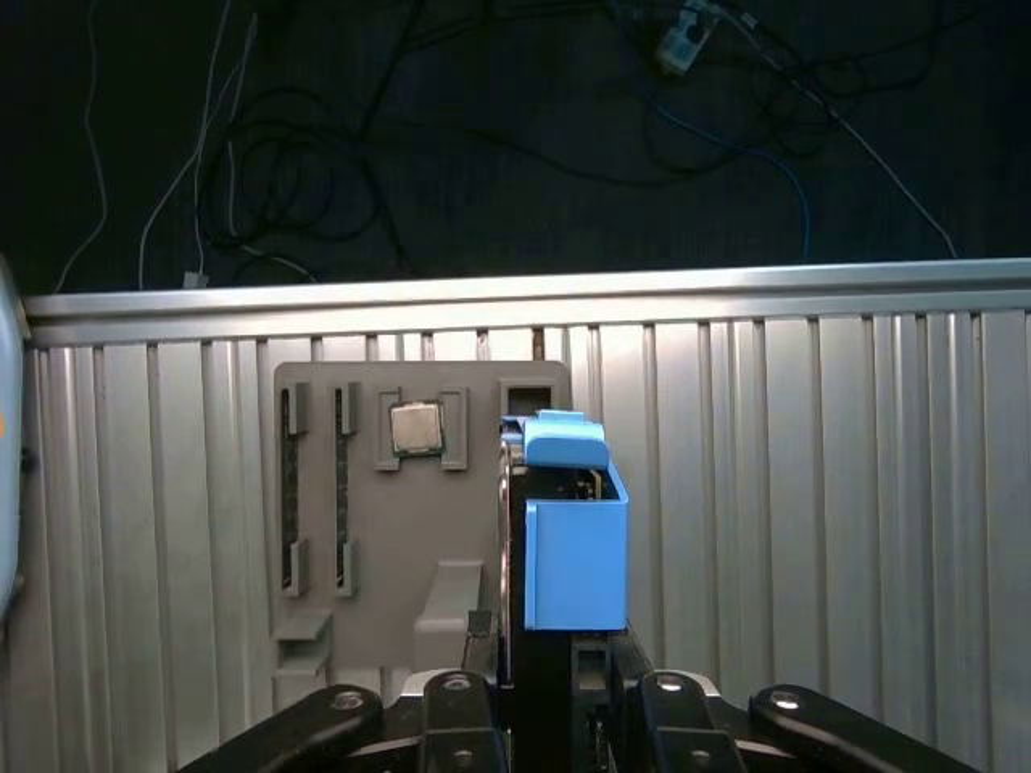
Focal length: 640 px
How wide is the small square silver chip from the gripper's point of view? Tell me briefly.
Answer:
Around 3.5 cm across.
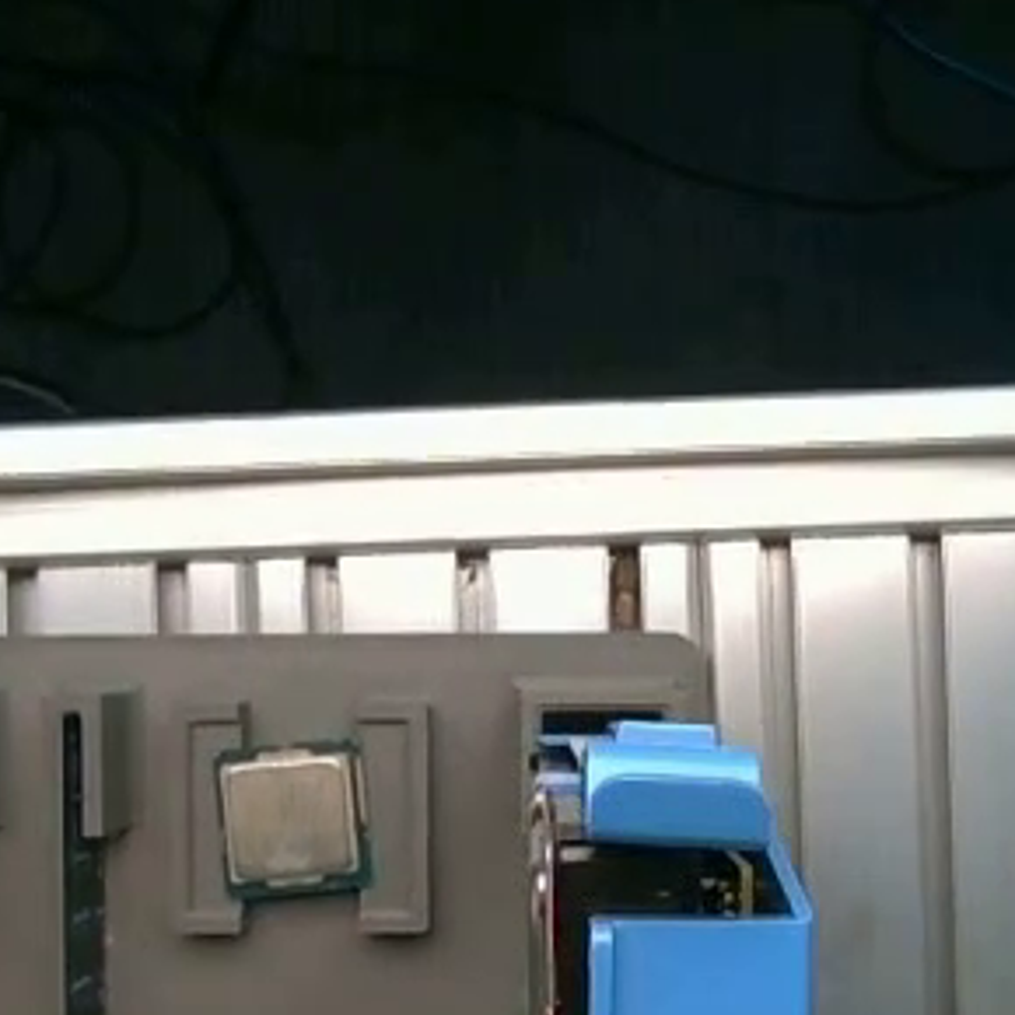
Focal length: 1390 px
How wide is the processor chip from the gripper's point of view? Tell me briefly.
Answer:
Around 3.4 cm across.
